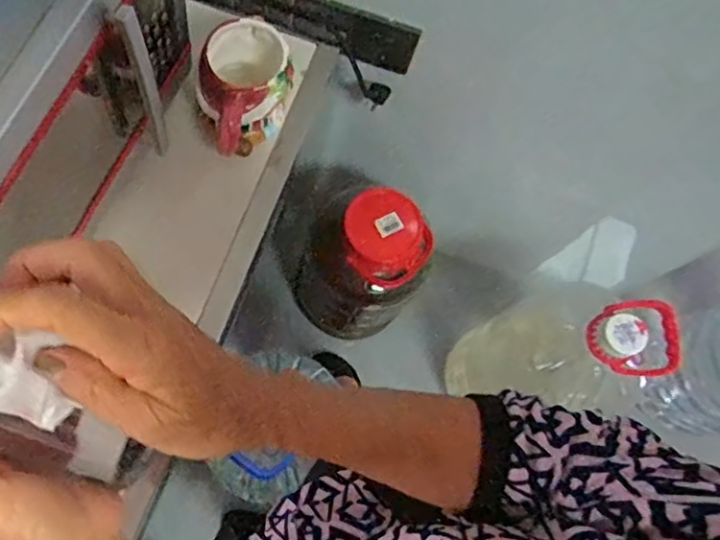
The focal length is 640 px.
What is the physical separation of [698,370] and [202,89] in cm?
95.4

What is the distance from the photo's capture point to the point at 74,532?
0.26 meters

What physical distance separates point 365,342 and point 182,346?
3.510ft

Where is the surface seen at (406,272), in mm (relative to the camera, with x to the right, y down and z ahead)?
(67, 7, 1072)

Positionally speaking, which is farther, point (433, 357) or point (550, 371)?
point (433, 357)

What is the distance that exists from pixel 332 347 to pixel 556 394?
422mm

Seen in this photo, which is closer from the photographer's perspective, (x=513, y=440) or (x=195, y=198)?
(x=513, y=440)

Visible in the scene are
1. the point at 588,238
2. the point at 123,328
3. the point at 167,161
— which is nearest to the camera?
the point at 123,328

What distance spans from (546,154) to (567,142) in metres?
0.06

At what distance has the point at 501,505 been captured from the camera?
1.133ft

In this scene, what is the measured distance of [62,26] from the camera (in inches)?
19.74

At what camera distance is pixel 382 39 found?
0.87 m

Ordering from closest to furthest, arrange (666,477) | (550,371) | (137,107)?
(666,477)
(137,107)
(550,371)

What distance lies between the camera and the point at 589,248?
4.713ft

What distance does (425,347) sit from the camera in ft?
4.42

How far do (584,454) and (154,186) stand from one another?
2.031 ft

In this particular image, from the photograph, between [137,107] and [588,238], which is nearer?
[137,107]

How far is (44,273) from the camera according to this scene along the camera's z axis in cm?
26.3

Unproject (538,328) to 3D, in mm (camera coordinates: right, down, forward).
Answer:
(288, 103, 1147)

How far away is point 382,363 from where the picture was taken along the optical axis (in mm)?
1343

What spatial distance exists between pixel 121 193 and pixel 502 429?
601 millimetres

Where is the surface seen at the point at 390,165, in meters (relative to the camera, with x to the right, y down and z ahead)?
(0.044, -0.187, 1.209)

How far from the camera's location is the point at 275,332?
4.276 ft
